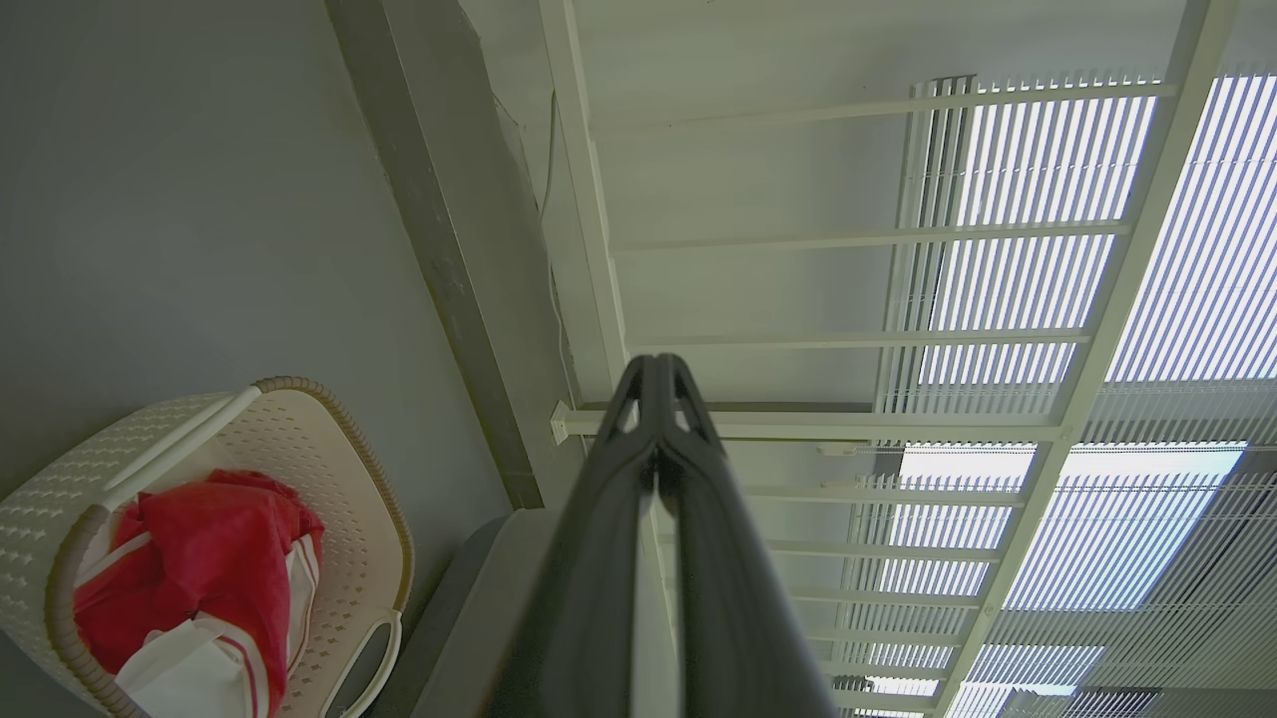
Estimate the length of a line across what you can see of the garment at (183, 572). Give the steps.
True size ≈ 15.5 cm
Opposite edges: (112, 551), (309, 610)
Size in the image = sqrt((309 - 112)^2 + (610 - 551)^2) = 206 px
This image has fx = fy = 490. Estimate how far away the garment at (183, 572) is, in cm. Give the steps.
Depth = focal length * true size / size in the image = 490 * 15.5 / 206 = 36.9 cm
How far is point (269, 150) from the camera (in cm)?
50.3
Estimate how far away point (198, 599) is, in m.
0.358
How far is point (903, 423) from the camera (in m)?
0.928
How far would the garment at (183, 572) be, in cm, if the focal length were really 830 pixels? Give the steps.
Depth = focal length * true size / size in the image = 830 * 15.5 / 206 = 62.5 cm
